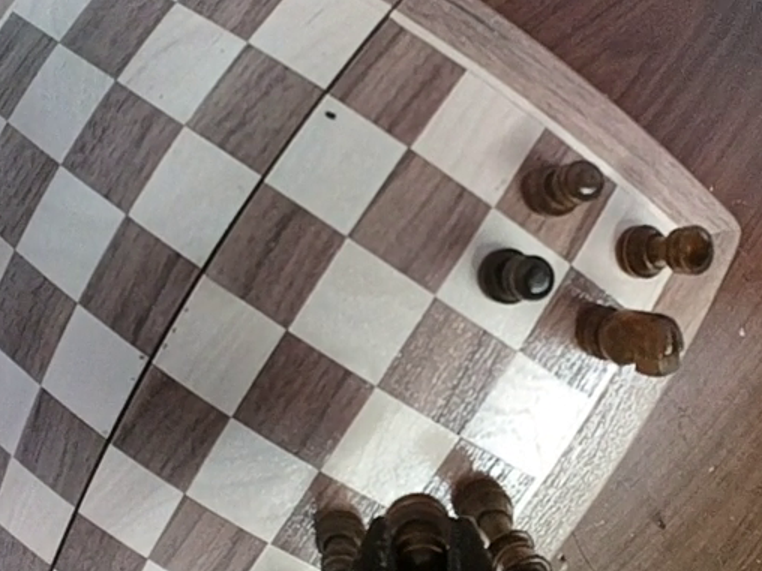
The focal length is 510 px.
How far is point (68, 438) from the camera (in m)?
0.126
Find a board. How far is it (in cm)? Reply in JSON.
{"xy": [228, 152], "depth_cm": 13.3}
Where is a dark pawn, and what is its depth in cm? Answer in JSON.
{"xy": [512, 278], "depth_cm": 12.1}
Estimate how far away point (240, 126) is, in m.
0.133
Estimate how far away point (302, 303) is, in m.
0.137
